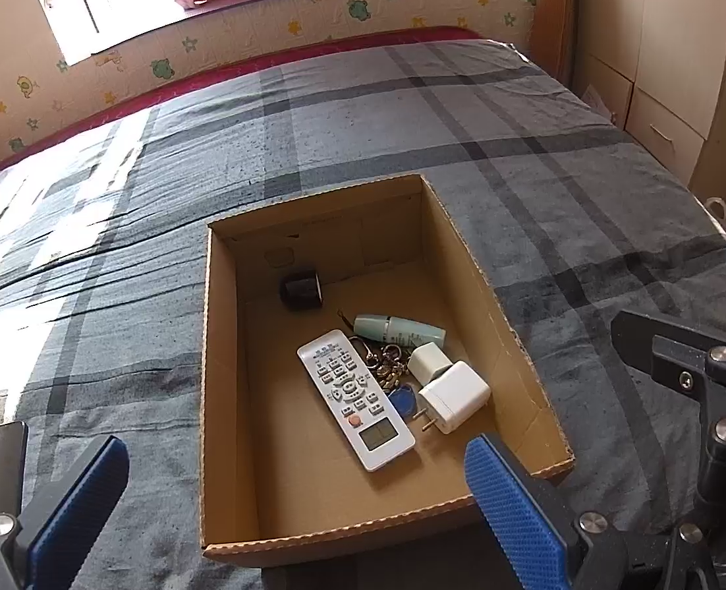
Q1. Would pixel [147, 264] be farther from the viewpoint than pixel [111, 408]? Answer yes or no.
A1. Yes

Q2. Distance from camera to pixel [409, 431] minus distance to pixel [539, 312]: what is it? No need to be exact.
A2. Approx. -3 in

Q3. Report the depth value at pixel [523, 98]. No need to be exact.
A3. Approx. 29 in

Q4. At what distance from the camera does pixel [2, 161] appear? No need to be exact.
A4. Approx. 43 in

